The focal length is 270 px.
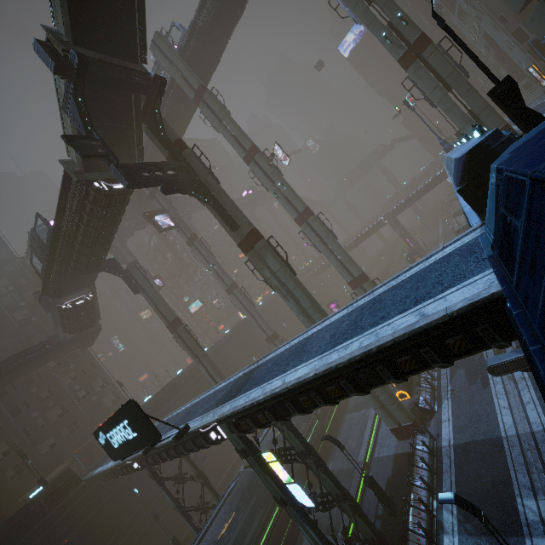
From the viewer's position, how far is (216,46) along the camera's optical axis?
3231 cm

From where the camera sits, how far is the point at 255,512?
21953mm

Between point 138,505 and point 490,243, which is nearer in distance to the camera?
point 490,243

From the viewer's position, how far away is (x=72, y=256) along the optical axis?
2511 cm

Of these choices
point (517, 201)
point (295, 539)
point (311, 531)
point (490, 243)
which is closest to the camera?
point (517, 201)

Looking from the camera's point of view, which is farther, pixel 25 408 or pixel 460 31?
pixel 460 31

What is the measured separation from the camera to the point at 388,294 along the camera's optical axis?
908cm

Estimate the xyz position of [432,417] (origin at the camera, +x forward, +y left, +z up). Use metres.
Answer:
(20.09, -11.77, -10.71)

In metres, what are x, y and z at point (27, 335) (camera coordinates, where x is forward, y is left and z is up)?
(39.72, 35.68, -9.25)

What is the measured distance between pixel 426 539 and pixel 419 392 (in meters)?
10.3

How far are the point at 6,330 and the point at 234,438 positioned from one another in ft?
148

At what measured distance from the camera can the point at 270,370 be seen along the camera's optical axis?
38.5 feet

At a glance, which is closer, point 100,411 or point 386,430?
point 386,430

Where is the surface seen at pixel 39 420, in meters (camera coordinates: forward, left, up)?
(35.72, 30.53, -19.37)

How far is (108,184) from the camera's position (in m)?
20.3

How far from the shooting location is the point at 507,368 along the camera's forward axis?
13219 millimetres

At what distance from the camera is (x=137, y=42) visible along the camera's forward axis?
1806 cm

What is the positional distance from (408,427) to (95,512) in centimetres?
3145

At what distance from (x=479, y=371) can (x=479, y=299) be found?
820 inches

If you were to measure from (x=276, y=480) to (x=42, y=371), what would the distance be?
42590 mm

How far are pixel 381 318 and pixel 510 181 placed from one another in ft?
18.4

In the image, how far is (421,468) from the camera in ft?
54.6

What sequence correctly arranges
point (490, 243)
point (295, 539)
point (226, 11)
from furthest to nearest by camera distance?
point (226, 11) → point (295, 539) → point (490, 243)
